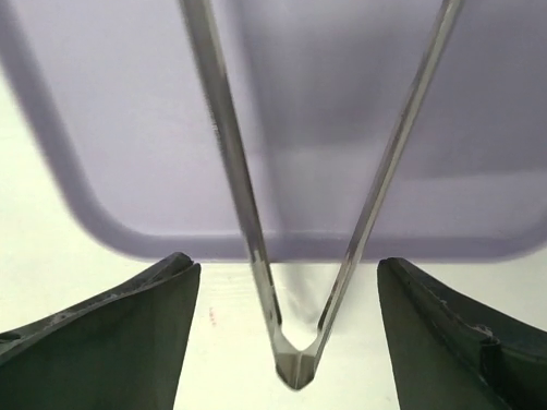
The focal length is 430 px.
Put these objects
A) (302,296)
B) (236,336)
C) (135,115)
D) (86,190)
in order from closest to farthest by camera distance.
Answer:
1. (135,115)
2. (86,190)
3. (302,296)
4. (236,336)

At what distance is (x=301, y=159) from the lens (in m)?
0.180

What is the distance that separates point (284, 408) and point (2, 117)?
241 mm

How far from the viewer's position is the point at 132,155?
0.191 metres

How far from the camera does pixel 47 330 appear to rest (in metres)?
0.080

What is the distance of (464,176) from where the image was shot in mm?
171

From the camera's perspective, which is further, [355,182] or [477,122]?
[355,182]

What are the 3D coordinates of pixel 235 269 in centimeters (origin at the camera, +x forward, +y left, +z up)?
(22.6, 2.0, -3.4)

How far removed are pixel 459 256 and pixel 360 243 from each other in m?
0.044

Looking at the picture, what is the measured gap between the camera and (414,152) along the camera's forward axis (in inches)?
6.66

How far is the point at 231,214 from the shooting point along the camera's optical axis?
0.660ft

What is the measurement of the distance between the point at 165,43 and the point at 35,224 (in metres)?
0.131

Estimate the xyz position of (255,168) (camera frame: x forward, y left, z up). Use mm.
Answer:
(185, 8, 16)

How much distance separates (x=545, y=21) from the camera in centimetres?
13.5

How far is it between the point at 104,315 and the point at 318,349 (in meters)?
0.181

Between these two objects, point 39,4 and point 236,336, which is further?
point 236,336

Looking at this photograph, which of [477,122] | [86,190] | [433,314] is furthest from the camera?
[86,190]

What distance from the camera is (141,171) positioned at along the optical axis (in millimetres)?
196

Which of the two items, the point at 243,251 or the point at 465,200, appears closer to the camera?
the point at 465,200

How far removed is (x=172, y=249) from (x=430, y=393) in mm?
152

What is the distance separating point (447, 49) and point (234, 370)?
0.735ft

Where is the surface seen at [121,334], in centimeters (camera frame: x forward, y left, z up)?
(8.7, 3.0, -2.6)

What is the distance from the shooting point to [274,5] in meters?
0.148
